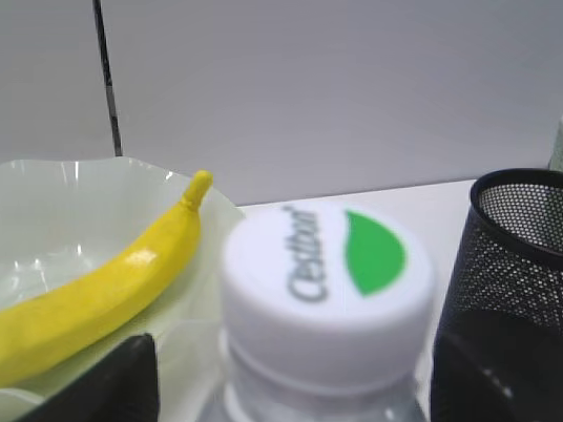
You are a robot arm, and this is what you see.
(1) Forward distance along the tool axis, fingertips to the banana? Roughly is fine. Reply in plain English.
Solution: About 9 centimetres.
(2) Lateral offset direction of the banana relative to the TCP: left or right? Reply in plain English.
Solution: Left, judging by the image.
